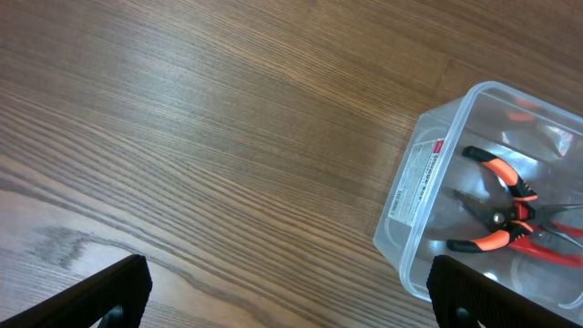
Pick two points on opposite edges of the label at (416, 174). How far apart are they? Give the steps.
Actual span ≈ 7.8 cm
Opposite edges: (399, 220), (429, 141)
Span in the image = sqrt((429 - 399)^2 + (220 - 141)^2) = 85 px
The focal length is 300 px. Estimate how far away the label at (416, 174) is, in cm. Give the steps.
Depth = focal length * actual span / span in the image = 300 * 7.8 / 85 = 27.5 cm
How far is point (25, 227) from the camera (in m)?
0.30
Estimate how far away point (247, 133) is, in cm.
31.5
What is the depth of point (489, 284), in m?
0.07
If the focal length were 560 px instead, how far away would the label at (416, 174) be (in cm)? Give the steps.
Depth = focal length * actual span / span in the image = 560 * 7.8 / 85 = 51.4 cm
